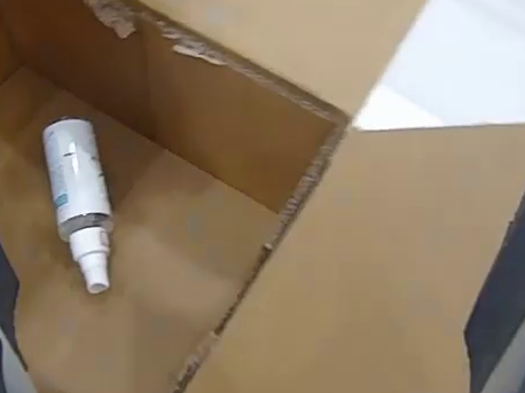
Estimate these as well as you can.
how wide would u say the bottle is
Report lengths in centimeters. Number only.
3.9
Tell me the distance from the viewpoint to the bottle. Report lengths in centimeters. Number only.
38.9
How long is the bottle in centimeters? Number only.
13.1
